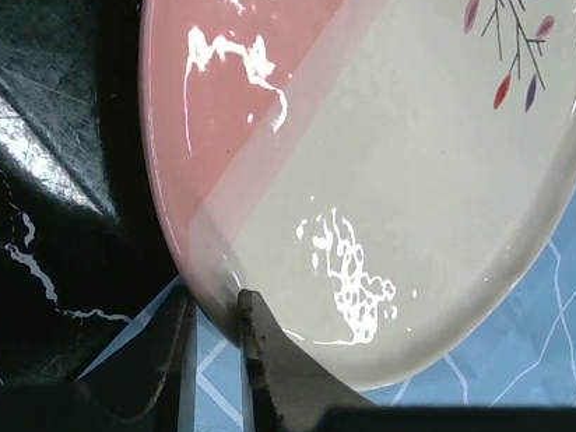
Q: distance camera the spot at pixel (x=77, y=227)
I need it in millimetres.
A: I'd estimate 127 millimetres.
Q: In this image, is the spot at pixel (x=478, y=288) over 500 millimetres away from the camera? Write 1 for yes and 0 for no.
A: 0
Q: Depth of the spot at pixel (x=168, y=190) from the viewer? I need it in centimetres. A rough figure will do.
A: It's 13 centimetres away.
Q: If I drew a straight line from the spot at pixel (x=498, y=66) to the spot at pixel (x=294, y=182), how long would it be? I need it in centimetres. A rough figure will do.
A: 10 centimetres or so.
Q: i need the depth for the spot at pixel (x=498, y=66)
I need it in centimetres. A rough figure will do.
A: Looks like 20 centimetres.
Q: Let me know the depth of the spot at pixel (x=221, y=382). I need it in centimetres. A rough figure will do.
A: Approximately 17 centimetres.
